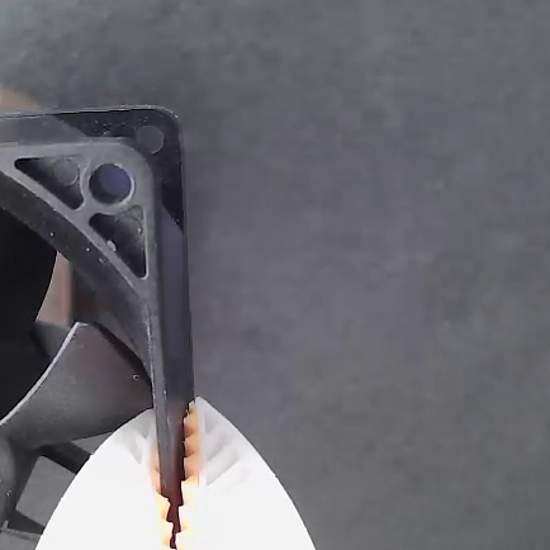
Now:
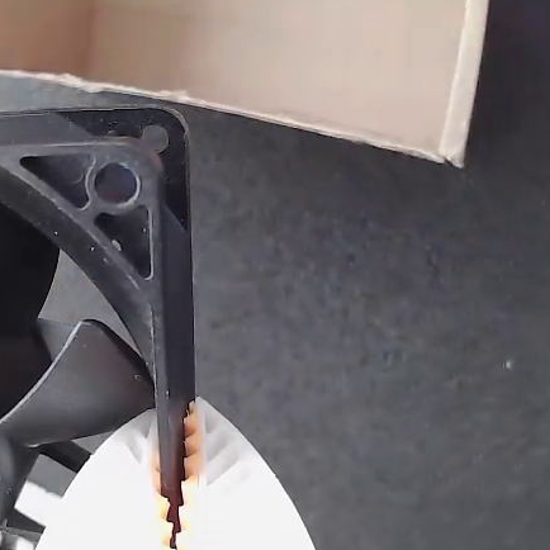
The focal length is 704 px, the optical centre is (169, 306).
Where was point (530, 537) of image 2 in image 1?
out of view
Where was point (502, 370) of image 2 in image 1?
hidden
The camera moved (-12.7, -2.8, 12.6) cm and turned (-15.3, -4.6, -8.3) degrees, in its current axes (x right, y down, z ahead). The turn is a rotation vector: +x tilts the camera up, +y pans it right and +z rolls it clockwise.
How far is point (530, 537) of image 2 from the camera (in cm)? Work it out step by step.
Match in image 1: out of view, so can't triangulate
Estimated depth: about 24.6 cm
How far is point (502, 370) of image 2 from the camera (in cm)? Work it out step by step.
Match in image 1: hidden, so can't triangulate
Estimated depth: about 24.2 cm
